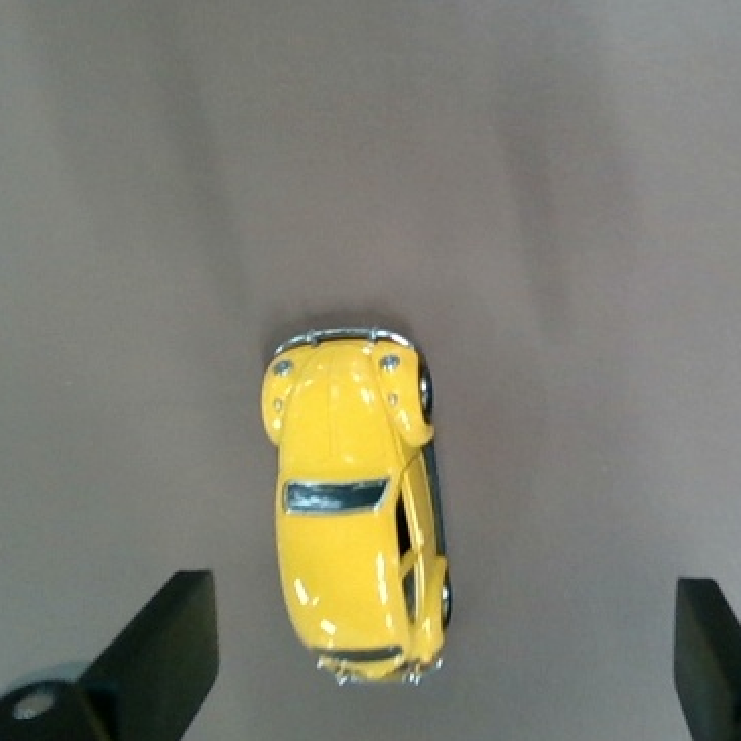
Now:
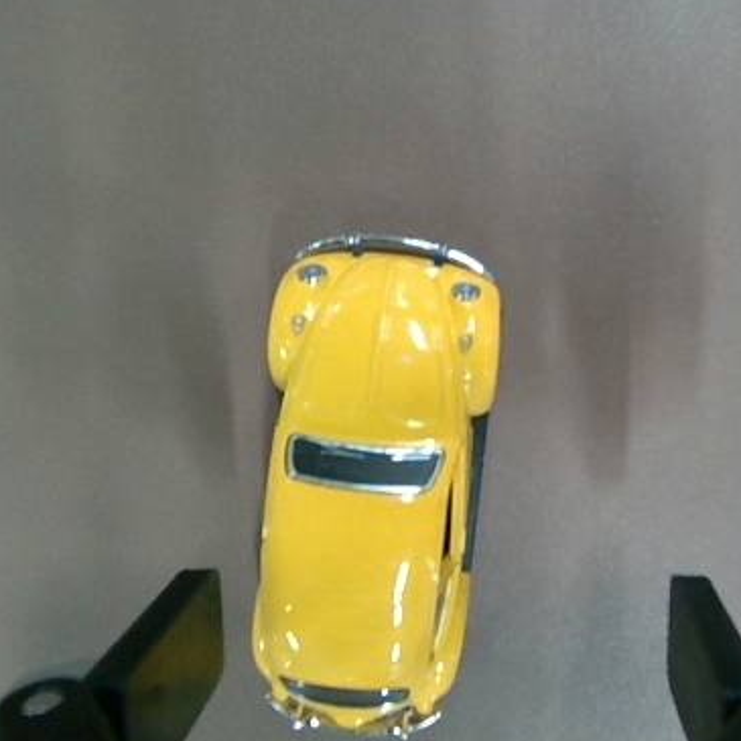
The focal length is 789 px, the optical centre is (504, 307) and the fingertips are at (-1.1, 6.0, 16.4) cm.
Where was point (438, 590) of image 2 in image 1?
[401, 575]
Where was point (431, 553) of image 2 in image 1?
[390, 550]
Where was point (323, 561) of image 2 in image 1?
[319, 565]
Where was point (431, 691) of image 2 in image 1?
[427, 645]
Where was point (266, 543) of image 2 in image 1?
[283, 557]
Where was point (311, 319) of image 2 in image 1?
[286, 400]
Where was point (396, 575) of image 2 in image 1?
[375, 567]
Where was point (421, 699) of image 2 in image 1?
[419, 651]
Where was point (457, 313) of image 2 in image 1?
[385, 378]
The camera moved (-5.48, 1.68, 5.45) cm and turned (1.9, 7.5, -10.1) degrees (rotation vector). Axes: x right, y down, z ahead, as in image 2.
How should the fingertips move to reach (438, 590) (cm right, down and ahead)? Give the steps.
Same point in image 1: (401, 575)
Lens distortion: small
With the camera's turn undone = (401, 575) rotated by (-1.9, -7.5, 10.1) degrees = (242, 580)
Shift in x = 242 − 438 = -196 px
Pixels from centre = 242 − 504 = -262 px
Depth = (focal length × move right − pixels from centre × move ahead) / shift = (789 × (-5.48) − (-262) × 5.45) / (-196) = (-4323.72 − (-1427.9)) / (-196) = -2895.82 / (-196) = 14.8 cm
Right of the camera = (x − centre x) × depth / focal length = (438 − 504) × 14.8 / 789 = -1.2 cm
Down from the camera = (y − centre y) × depth / focal length = (590 − 307) × 14.8 / 789 = 5.3 cm
From the fingertips = (right, down, depth) − fingertips = (-1.2, 5.3, 14.8) − (-1.1, 6.0, 16.4) = (-0.1, -0.7, -1.6) cm
If I closed now, would that point be between the fingertips? yes
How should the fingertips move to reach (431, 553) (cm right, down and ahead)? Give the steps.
Same point in image 1: (390, 550)
Lens distortion: small
With the camera's turn undone = (390, 550) rotated by (-1.9, -7.5, 10.1) degrees = (235, 553)
Shift in x = 235 − 431 = -196 px
Pixels from centre = 235 − 504 = -269 px
Depth = (focal length × move right − pixels from centre × move ahead) / shift = (789 × (-5.48) − (-269) × 5.45) / (-196) = (-4323.72 − (-1466.05)) / (-196) = -2857.67 / (-196) = 14.6 cm
Right of the camera = (x − centre x) × depth / focal length = (431 − 504) × 14.6 / 789 = -1.4 cm
Down from the camera = (y − centre y) × depth / focal length = (553 − 307) × 14.6 / 789 = 4.6 cm
From the fingertips = (right, down, depth) − fingertips = (-1.4, 4.6, 14.6) − (-1.1, 6.0, 16.4) = (-0.3, -1.4, -1.8) cm
If I closed now, would that point be between the fingertips? maybe
